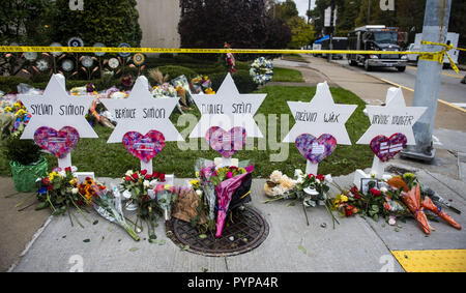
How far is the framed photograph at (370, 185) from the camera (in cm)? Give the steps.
Endpoints: (360, 186), (377, 186)
True span ~ 21.7 cm
Apparent span = 377 - 360 = 17 px
Focal length ~ 340 px
Distance from the camera = focal length * true span / apparent span = 340 * 21.7 / 17 = 434.0 cm
